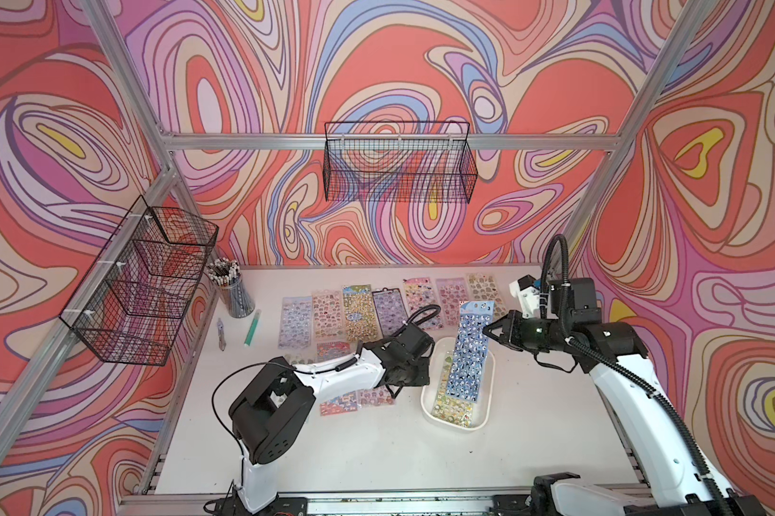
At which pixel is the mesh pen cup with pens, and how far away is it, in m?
(226, 274), 0.961 m
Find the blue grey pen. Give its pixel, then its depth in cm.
(220, 325), 105.4 cm
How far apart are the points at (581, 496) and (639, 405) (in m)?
0.23
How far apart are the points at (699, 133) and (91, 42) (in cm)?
125.4
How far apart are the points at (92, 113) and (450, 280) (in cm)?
101.1
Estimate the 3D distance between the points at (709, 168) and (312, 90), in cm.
86.0
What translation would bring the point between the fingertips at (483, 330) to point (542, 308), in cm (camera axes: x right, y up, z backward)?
8.5, 4.9, 8.6
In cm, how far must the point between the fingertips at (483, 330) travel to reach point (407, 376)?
19.0
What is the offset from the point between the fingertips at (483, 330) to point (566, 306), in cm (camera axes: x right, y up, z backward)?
7.4, 5.5, 18.6
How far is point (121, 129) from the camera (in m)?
0.79
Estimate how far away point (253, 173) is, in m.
1.00
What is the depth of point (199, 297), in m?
1.14
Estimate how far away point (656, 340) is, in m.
0.82
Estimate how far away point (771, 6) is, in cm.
58.1
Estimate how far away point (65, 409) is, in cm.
63.8
